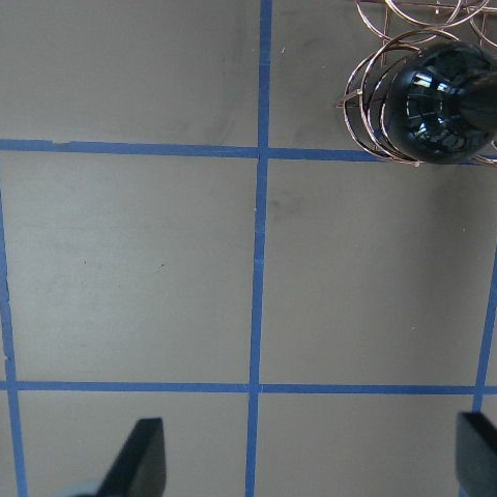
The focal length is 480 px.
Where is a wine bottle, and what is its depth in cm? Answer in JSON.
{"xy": [451, 97], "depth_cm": 25.7}
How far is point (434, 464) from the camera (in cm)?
52.3
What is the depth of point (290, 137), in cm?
43.7
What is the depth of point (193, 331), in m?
0.477
